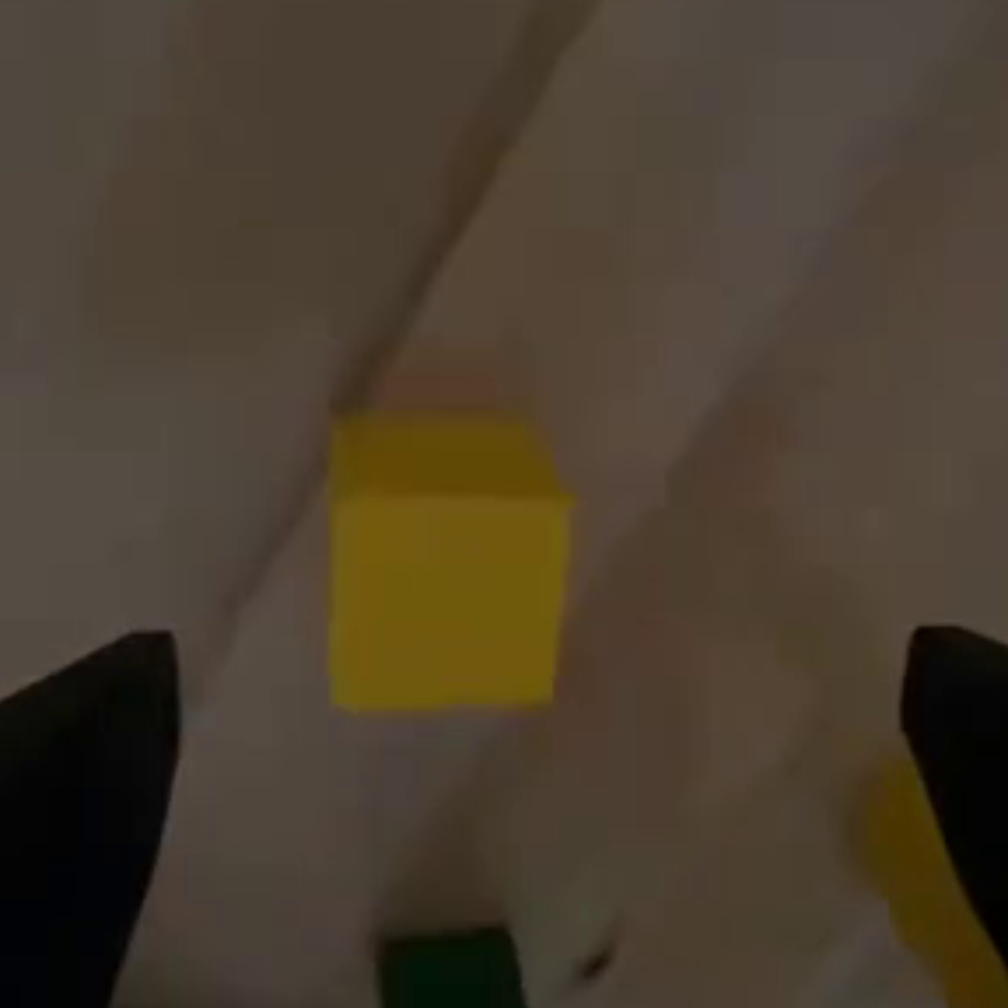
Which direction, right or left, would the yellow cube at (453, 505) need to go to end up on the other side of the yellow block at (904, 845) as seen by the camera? right
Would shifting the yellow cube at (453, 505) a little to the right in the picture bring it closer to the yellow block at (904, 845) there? yes
